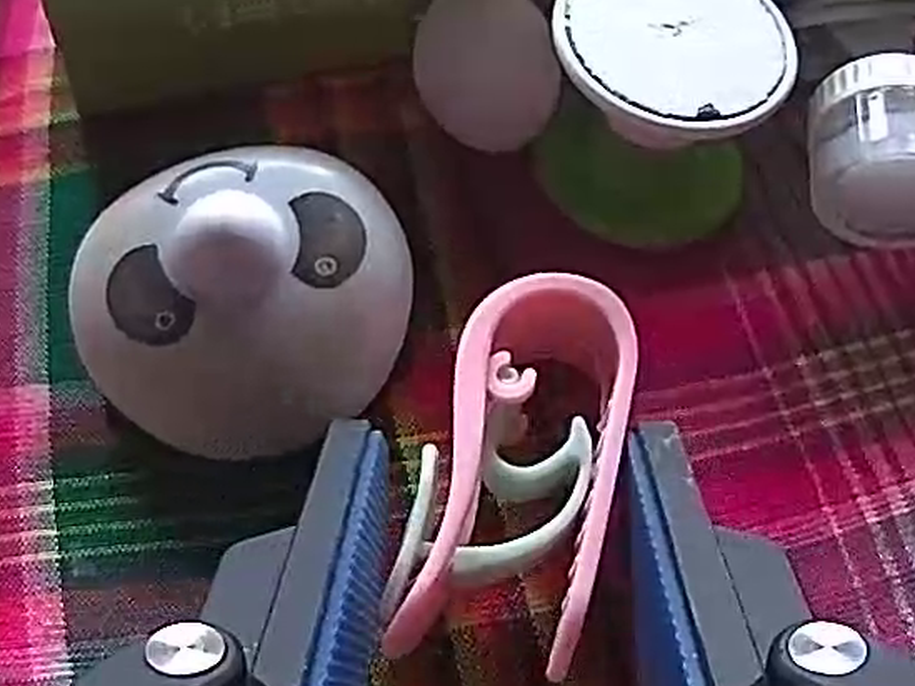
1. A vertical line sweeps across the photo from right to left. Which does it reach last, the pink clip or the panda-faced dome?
The panda-faced dome.
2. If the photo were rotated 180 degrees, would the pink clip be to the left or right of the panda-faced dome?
Left.
